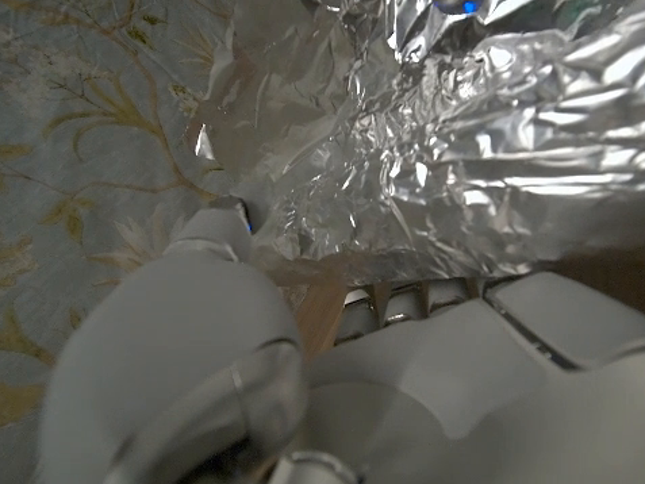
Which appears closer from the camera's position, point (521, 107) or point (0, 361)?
point (521, 107)

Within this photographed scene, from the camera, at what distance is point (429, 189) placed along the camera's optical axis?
0.278 feet

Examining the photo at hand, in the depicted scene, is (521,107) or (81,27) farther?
(81,27)

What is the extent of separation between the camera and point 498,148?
2.89 inches

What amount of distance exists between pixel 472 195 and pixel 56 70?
1.829 ft

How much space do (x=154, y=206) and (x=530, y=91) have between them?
18.69 inches

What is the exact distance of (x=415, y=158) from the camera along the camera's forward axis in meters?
0.088

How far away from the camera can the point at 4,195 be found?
1.220 ft

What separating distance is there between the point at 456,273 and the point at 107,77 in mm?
560

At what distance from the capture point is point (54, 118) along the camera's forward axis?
1.374 ft

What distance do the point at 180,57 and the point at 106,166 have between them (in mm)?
236

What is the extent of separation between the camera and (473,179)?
77 millimetres

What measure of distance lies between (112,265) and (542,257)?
0.460 metres

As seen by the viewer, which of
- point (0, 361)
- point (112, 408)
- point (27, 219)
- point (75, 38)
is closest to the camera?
point (112, 408)

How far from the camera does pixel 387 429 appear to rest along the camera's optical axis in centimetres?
5.2

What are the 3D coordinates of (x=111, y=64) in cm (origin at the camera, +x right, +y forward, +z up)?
(-30.0, 48.0, 23.5)

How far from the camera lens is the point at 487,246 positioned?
0.078 metres

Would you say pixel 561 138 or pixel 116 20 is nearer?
pixel 561 138

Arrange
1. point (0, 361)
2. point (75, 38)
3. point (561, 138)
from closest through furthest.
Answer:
point (561, 138) → point (0, 361) → point (75, 38)

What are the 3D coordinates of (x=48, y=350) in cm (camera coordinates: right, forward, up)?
(-29.2, 35.9, -10.9)

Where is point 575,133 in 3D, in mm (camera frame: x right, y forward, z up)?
(58, 64, 23)

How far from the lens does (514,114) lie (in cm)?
7.2

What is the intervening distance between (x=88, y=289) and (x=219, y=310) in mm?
420
